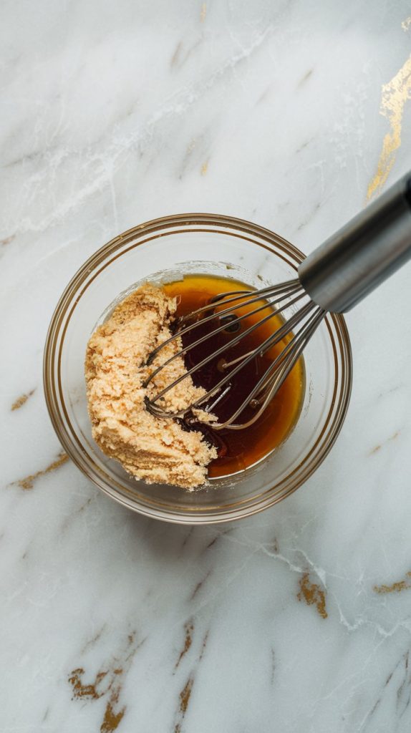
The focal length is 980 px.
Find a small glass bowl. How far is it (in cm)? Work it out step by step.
Location: (171, 265)
Opposite edges: (119, 236), (275, 502)
Span in pixels = sqrt((275 - 119)^2 + (502 - 236)^2) = 308 px
Real span ≈ 17.2 cm
Distance from the camera = focal length * real span / span in pixels = 980 * 17.2 / 308 = 54.7 cm
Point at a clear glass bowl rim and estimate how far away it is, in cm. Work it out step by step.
Location: (76, 288)
Opposite edges: (85, 262), (313, 470)
Span in pixels = sqrt((313 - 85)^2 + (470 - 262)^2) = 309 px
Real span ≈ 16.8 cm
Distance from the camera = focal length * real span / span in pixels = 980 * 16.8 / 309 = 53.3 cm
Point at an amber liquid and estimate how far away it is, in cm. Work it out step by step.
Location: (243, 382)
Opposite edges: (207, 275), (262, 458)
Span in pixels = sqrt((262 - 207)^2 + (458 - 275)^2) = 191 px
Real span ≈ 10.7 cm
Distance from the camera = focal length * real span / span in pixels = 980 * 10.7 / 191 = 54.9 cm
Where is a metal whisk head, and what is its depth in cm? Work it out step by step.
Location: (233, 366)
Opposite edges: (156, 415), (307, 296)
Span in pixels = sqrt((307 - 156)^2 + (415 - 296)^2) = 192 px
Real span ≈ 10.1 cm
Distance from the camera = focal length * real span / span in pixels = 980 * 10.1 / 192 = 51.6 cm
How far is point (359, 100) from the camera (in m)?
0.58
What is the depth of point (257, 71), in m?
0.57
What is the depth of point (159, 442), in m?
0.52
